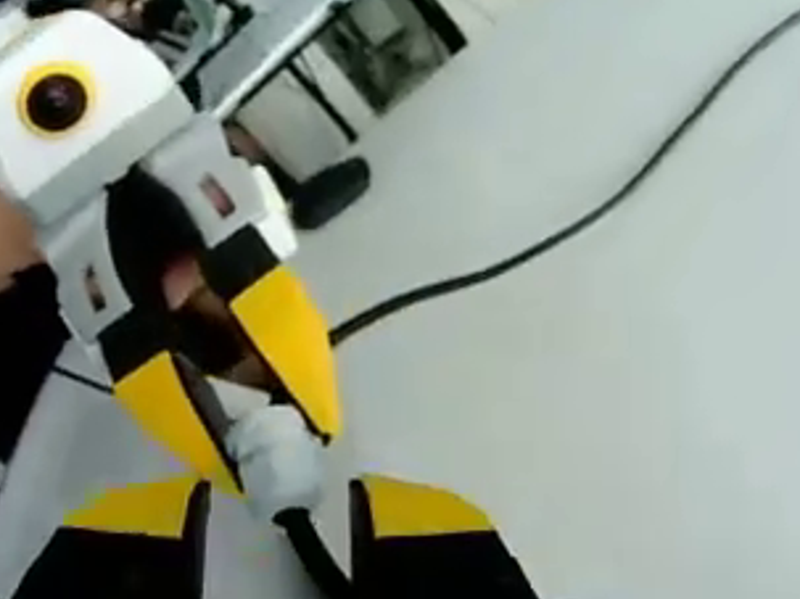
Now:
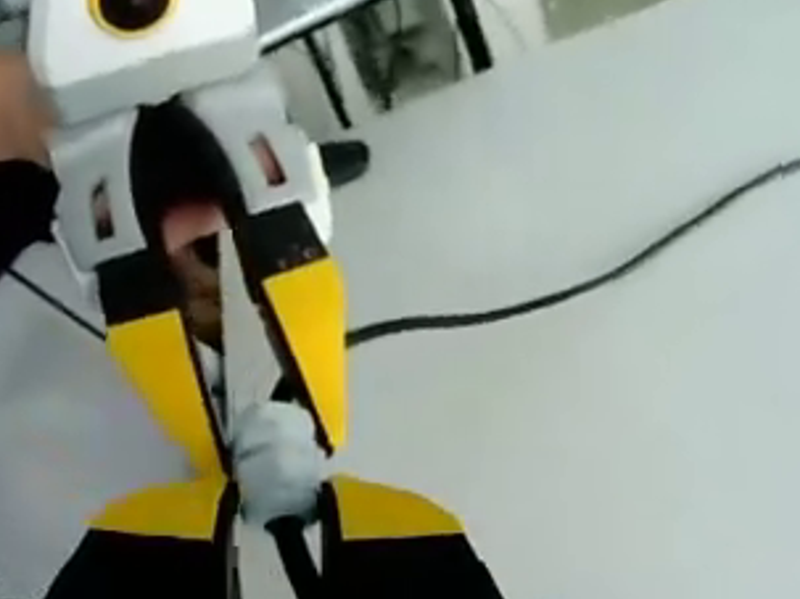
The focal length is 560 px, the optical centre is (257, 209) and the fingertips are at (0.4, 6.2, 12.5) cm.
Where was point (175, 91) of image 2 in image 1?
[130, 163]
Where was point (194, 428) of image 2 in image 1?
[205, 451]
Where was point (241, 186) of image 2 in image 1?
[198, 226]
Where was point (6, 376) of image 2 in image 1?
[66, 460]
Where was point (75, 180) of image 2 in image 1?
[68, 268]
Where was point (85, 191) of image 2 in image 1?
[79, 275]
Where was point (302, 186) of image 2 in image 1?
[251, 208]
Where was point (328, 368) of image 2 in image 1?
[307, 363]
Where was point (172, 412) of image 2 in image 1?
[186, 443]
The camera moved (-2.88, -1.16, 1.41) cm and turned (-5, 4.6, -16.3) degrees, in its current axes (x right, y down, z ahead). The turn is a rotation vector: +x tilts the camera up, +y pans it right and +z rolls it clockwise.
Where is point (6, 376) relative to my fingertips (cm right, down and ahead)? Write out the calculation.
In image 1: (66, 460)
Lens distortion: too large to triangulate
Depth by eye: about 29.5 cm
Right of the camera: about -14.8 cm
Down from the camera: about 9.8 cm
Offset = (right, down, depth) - fingertips = (-14.8, 9.8, 29.5) - (0.4, 6.2, 12.5) = (-15.2, 3.6, 17.0) cm
Is that point where the fingertips would close? no
